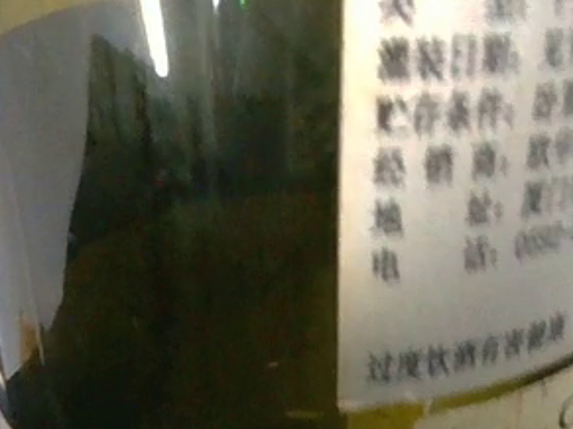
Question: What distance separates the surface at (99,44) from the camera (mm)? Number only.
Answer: 60

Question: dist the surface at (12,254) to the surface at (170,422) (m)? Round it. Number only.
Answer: 0.02

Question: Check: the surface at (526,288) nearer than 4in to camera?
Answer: yes

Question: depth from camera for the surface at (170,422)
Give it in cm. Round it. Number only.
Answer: 7

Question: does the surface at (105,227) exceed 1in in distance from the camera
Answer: yes

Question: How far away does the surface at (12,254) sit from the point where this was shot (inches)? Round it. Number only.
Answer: 3

